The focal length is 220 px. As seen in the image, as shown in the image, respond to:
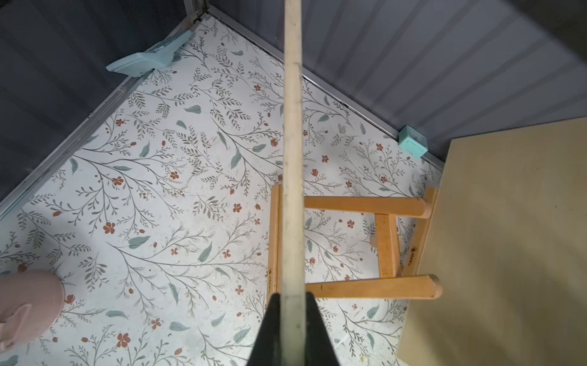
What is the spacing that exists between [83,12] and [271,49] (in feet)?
1.103

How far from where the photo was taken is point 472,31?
0.341m

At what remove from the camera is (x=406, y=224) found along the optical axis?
48.7cm

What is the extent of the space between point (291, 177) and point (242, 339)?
15.03 inches

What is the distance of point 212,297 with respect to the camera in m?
0.364

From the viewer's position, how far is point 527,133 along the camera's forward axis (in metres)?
0.403

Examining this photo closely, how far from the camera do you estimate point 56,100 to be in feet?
1.192

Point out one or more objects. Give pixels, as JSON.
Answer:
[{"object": "thin board", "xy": [292, 123]}]

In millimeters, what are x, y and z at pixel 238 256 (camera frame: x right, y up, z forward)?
(-100, -125, 389)

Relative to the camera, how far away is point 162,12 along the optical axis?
1.517 ft

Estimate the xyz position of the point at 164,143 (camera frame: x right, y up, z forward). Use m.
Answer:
(-0.246, 0.071, 0.406)

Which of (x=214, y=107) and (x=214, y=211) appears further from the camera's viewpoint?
(x=214, y=107)

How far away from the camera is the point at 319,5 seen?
0.416 m

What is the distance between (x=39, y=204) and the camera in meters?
0.338

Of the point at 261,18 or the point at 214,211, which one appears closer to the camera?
the point at 214,211

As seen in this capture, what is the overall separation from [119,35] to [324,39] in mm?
404

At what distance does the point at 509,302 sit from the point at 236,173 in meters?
0.463

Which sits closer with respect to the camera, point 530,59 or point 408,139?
point 530,59
